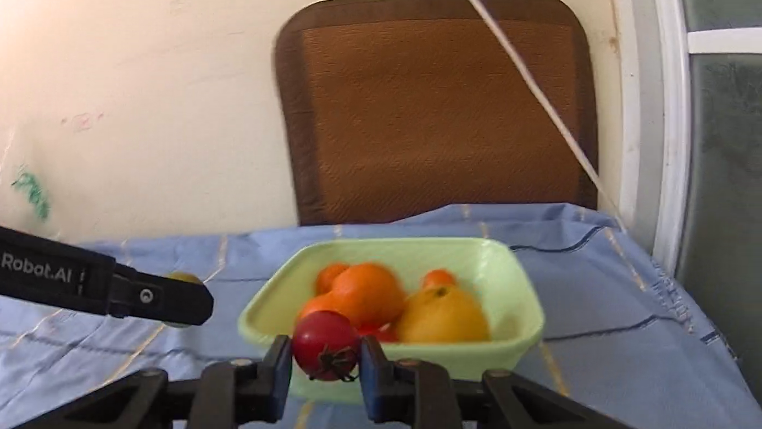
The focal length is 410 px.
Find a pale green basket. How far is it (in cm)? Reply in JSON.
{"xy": [486, 268], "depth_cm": 31.0}
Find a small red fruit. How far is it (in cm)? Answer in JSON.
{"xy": [324, 337], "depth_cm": 13.0}
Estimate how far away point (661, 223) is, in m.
0.355
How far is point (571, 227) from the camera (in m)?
0.405
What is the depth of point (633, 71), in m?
0.359
